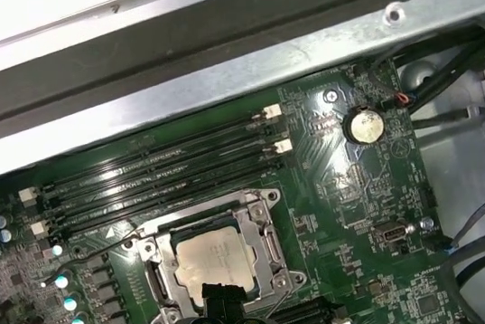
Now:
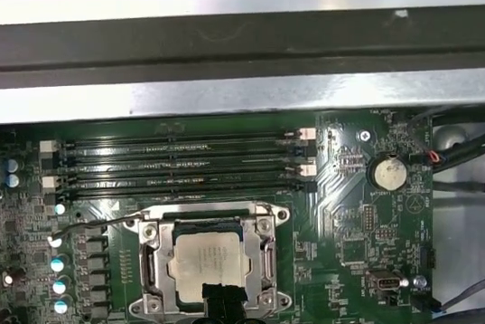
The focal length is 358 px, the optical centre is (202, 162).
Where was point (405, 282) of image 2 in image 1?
[411, 228]
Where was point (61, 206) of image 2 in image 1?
[58, 247]
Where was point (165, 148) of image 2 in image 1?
[141, 164]
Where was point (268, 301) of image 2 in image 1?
[283, 283]
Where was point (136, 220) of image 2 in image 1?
[133, 240]
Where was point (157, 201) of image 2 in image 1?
[148, 216]
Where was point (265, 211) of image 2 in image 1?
[254, 197]
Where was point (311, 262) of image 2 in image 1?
[314, 234]
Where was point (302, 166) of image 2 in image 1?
[276, 144]
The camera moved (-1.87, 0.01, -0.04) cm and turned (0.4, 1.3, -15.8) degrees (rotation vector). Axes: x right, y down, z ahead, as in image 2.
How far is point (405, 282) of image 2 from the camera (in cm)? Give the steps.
Same point in image 1: (411, 228)
Lens distortion: small
Without the rotation = (411, 228) rotated by (-0.4, -1.3, 15.8) degrees = (375, 283)
Shift in x = 375 - 405 = -30 px
Pixels from centre = 375 - 202 = 173 px
Depth = (focal length × move right - pixels from centre × move ahead) / shift = (358 × (-1.87) - 173 × (-0.04)) / (-30) = (-669.46 - (-6.92)) / (-30) = -662.54 / (-30) = 22.1 cm
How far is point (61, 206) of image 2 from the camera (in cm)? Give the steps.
Same point in image 1: (58, 247)
Lens distortion: small
Without the rotation = (58, 247) rotated by (-0.4, -1.3, 15.8) degrees = (30, 206)
Shift in x = 30 - 61 = -31 px
Pixels from centre = 30 - 202 = -172 px
Depth = (focal length × move right - pixels from centre × move ahead) / shift = (358 × (-1.87) - (-172) × (-0.04)) / (-31) = (-669.46 - 6.88) / (-31) = -676.34 / (-31) = 21.8 cm
